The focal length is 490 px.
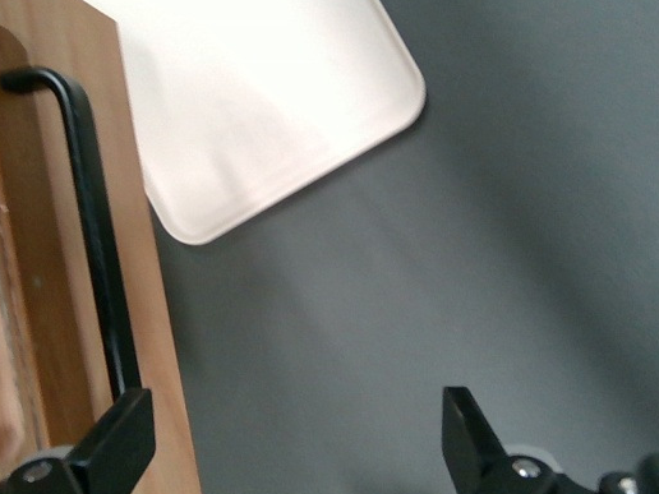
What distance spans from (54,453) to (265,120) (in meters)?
0.377

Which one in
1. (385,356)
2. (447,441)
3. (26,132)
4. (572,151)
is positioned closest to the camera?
(447,441)

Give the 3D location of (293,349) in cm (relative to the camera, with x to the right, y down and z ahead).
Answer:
(-3.4, 9.6, 46.7)

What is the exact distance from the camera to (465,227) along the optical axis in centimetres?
43.1

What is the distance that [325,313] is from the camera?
0.459 m

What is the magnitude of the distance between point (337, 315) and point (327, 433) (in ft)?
0.371

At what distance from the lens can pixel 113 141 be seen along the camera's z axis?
0.882 feet

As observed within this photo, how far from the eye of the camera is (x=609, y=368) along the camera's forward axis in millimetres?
422

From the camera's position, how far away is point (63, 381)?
19.9 centimetres

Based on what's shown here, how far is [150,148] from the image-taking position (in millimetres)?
468

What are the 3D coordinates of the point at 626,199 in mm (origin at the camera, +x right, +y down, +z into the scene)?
(247, -39, 407)

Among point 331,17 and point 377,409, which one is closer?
point 331,17

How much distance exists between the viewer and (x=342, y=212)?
1.467 ft

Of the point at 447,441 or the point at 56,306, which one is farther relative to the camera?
the point at 56,306

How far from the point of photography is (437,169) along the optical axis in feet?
1.410

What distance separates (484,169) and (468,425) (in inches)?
13.39

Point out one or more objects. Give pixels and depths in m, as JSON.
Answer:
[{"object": "handle", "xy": [88, 215], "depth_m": 0.191}]

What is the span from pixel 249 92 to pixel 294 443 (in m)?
0.334
